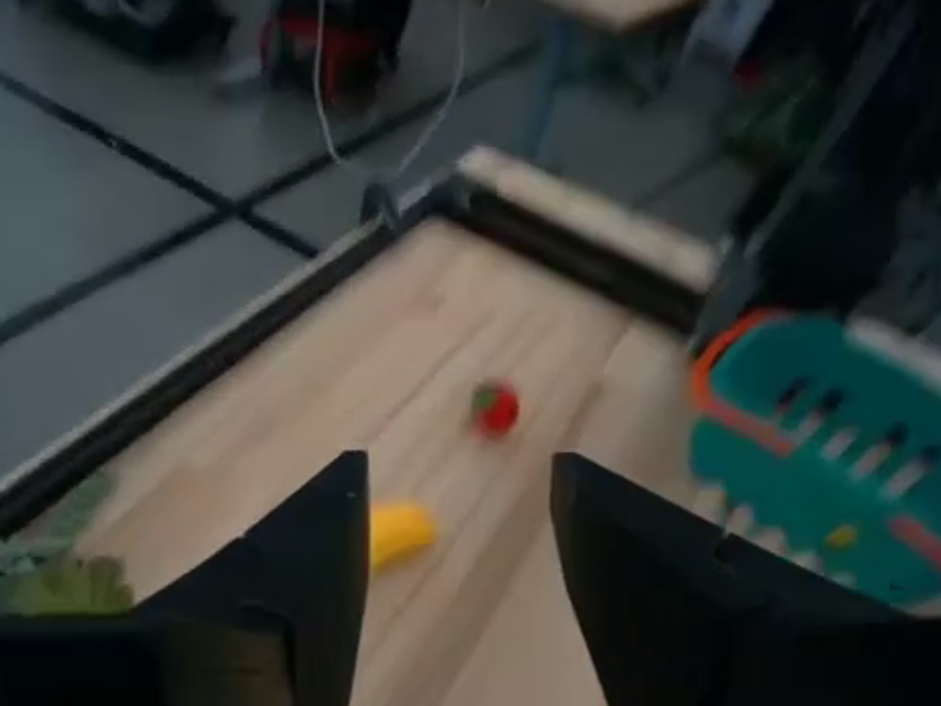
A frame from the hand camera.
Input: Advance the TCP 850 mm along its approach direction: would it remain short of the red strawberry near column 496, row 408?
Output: No
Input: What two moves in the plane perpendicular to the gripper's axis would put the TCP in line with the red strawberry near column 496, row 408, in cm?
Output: 6.1 cm to the right / 14.8 cm down
